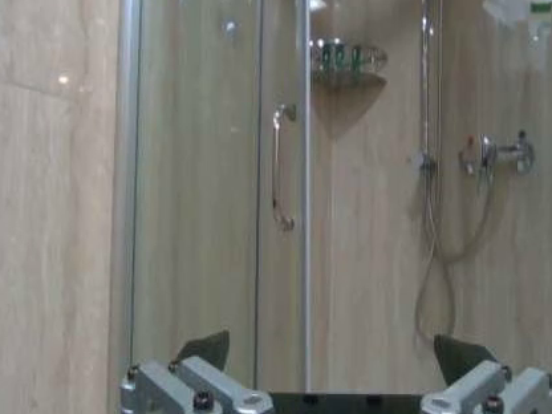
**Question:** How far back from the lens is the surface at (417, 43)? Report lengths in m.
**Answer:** Roughly 1.40m

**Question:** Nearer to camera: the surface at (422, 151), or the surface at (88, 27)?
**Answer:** The surface at (88, 27)

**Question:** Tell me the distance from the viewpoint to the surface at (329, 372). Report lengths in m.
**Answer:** Roughly 1.52m

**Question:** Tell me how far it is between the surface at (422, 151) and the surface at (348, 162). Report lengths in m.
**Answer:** Roughly 0.30m

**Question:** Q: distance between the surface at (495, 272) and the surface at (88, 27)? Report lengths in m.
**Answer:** Roughly 1.14m

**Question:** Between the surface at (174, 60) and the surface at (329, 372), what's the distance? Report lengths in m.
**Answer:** Roughly 0.96m

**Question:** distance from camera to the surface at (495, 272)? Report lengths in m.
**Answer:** Roughly 1.22m

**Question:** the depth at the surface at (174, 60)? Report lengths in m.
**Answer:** Roughly 1.00m

